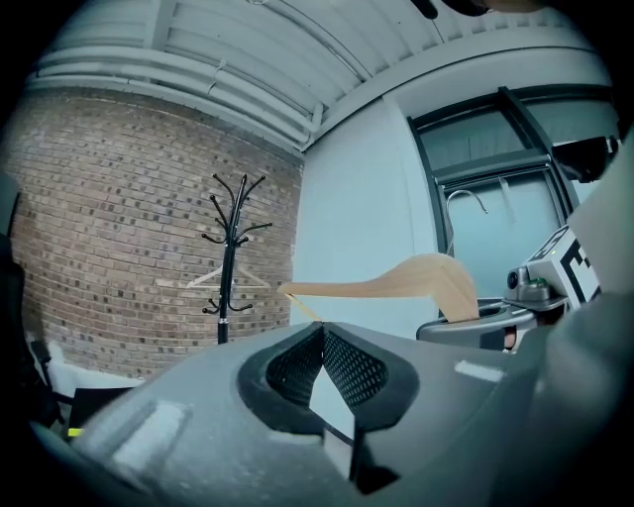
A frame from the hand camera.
Input: Identify whichever of the spot at pixel (x=402, y=320) and the spot at pixel (x=239, y=147) lies farther from the camera.
A. the spot at pixel (x=239, y=147) B. the spot at pixel (x=402, y=320)
Output: A
Input: Give me the depth of the spot at pixel (x=239, y=198).
A. 69 cm B. 49 cm C. 35 cm
Output: A
Input: 50 cm — is the spot at pixel (x=234, y=275) closer than that to the camera?
A. No B. Yes
Output: A
